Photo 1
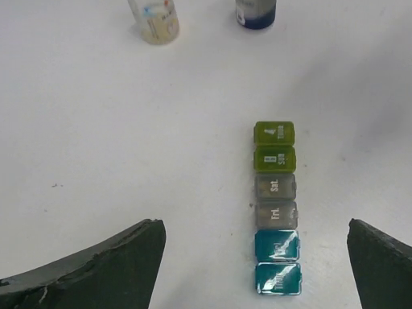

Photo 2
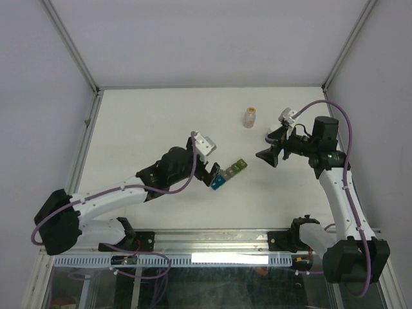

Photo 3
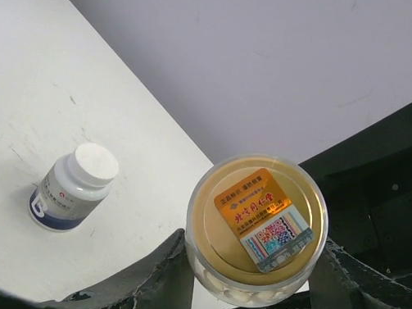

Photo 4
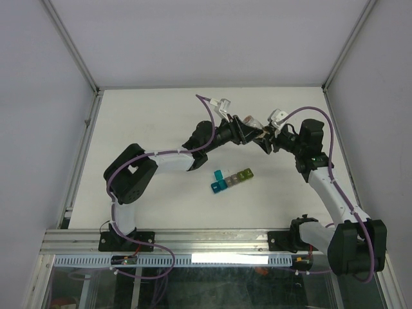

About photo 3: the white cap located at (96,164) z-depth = 273 mm
